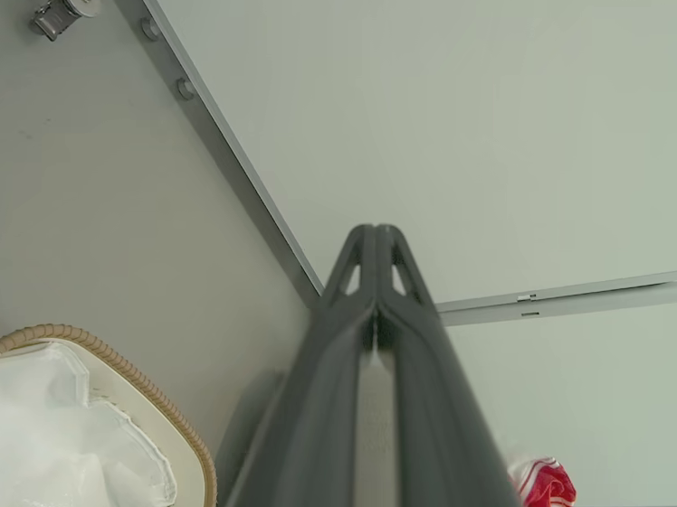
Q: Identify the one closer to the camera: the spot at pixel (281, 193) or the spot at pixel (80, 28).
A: The spot at pixel (80, 28) is in front.
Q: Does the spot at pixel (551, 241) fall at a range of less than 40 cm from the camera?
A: no
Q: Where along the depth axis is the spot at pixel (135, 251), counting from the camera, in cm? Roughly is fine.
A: It's roughly 62 cm from the lens.
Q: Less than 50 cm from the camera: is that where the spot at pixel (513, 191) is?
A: no
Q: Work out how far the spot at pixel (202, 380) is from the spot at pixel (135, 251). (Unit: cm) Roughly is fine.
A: About 22 cm apart.
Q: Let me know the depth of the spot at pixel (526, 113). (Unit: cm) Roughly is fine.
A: Roughly 61 cm.
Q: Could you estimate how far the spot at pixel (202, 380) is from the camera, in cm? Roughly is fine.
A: About 69 cm.
